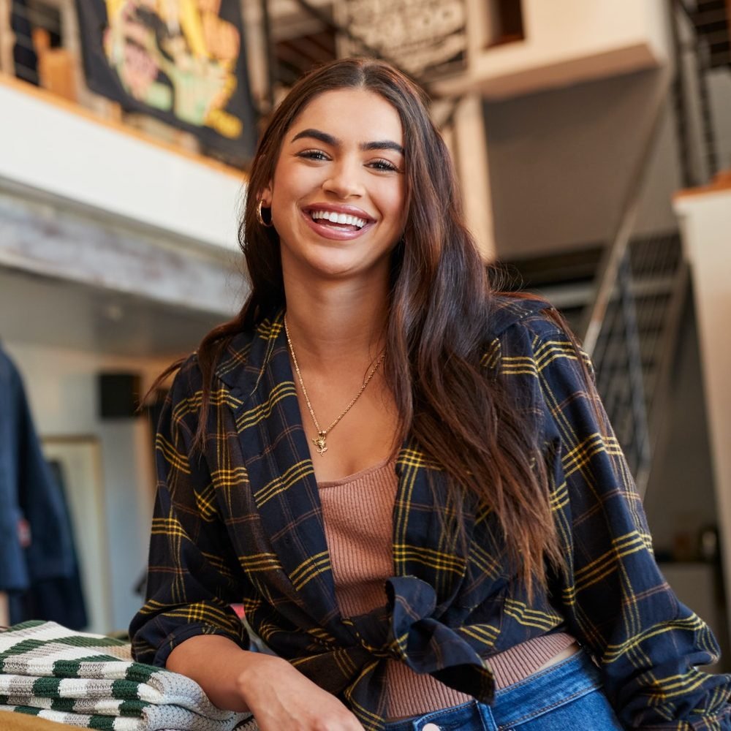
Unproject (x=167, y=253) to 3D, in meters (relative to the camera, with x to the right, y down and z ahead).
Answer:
(-0.92, -0.52, 5.04)

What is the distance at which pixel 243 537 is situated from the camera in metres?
1.30

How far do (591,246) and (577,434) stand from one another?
23.0ft

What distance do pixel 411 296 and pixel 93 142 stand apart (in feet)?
10.6

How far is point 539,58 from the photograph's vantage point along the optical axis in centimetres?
773

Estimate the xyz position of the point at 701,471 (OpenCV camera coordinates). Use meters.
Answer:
(2.34, 0.74, 7.52)

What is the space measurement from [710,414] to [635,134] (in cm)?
313

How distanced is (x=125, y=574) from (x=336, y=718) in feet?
23.5

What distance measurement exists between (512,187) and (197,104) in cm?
402

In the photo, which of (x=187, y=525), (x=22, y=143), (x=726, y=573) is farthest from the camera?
(x=726, y=573)

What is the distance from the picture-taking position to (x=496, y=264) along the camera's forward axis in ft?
6.00

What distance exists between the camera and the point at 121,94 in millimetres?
4309

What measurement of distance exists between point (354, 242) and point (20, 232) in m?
2.99

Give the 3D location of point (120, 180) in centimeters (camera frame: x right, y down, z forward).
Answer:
(-101, -76, 445)

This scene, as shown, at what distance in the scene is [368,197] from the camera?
1364mm

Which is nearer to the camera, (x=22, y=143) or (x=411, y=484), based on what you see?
(x=411, y=484)

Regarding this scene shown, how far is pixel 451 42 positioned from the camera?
26.0 ft

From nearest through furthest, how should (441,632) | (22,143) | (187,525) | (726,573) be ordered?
(441,632), (187,525), (22,143), (726,573)

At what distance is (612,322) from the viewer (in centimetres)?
716

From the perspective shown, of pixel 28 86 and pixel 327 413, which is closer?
pixel 327 413

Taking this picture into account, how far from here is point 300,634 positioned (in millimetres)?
1294

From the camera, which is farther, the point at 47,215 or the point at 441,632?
the point at 47,215

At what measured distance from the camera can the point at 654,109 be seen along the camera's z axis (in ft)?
26.4
